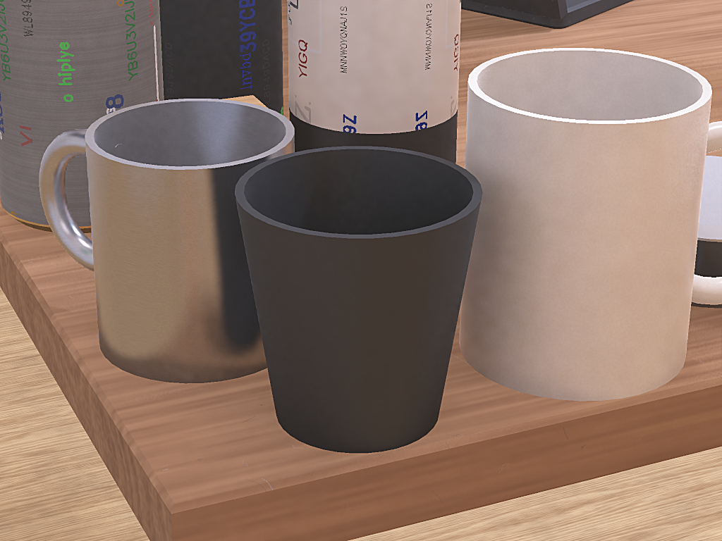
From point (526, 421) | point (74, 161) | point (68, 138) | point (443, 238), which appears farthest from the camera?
point (74, 161)

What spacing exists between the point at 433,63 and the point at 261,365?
17.8 centimetres

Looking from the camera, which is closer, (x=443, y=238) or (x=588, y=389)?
(x=443, y=238)

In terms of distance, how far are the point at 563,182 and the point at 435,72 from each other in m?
0.175

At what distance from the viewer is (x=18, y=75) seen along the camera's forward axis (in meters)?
0.676

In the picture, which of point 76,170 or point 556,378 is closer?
point 556,378

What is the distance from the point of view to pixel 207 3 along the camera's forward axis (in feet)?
2.509

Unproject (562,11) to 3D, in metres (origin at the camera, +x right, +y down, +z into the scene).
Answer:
(0.121, -0.155, 0.981)

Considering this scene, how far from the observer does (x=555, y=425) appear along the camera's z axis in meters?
0.563

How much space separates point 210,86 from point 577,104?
230 millimetres

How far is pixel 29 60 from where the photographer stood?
67.1cm

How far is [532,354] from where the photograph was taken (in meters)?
0.571

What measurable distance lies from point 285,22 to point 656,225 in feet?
1.612

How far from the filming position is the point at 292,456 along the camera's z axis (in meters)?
0.538

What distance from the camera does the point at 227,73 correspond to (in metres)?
0.780

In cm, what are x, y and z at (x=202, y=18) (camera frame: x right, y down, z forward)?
(-7.4, -11.8, 76.8)

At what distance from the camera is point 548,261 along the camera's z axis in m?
0.554
